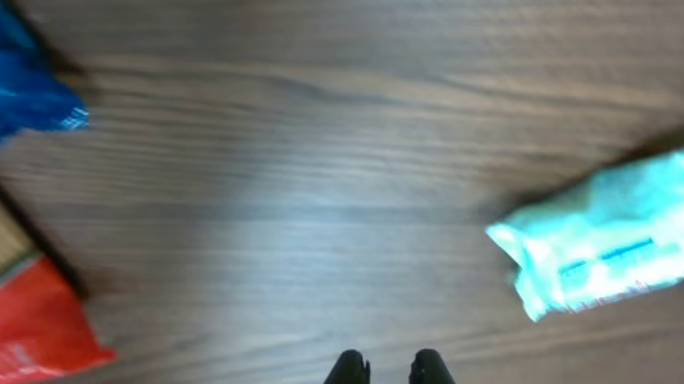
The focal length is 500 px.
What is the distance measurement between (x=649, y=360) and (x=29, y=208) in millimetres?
401

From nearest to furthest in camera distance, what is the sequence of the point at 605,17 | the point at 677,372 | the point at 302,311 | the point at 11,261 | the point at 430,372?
the point at 430,372, the point at 605,17, the point at 11,261, the point at 302,311, the point at 677,372

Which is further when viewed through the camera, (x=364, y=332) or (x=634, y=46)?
(x=364, y=332)

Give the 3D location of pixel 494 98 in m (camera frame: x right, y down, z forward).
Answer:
(0.073, -0.045, 0.233)

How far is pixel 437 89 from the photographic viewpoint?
0.230 m

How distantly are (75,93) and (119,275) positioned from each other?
0.102 metres

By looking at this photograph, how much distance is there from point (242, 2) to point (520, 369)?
28.9 centimetres

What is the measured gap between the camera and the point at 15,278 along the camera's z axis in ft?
0.799

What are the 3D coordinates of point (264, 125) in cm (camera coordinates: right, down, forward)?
(-3.6, -3.1, 23.7)

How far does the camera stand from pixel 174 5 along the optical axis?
20.9cm

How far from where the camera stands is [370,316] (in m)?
0.302

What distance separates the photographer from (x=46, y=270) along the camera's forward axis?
256 millimetres

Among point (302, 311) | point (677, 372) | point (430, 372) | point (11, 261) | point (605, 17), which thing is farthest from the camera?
point (677, 372)

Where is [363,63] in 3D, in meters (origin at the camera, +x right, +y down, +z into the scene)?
(0.010, -0.058, 0.223)

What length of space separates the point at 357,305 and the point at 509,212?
10.5 cm

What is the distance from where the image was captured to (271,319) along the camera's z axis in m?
0.299

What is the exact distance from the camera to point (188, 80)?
0.739ft

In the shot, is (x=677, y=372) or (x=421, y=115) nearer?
(x=421, y=115)

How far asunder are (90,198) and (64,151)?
26 mm

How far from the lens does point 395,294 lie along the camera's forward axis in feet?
0.964

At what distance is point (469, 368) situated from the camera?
330 mm

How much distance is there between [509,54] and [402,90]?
5.2 cm
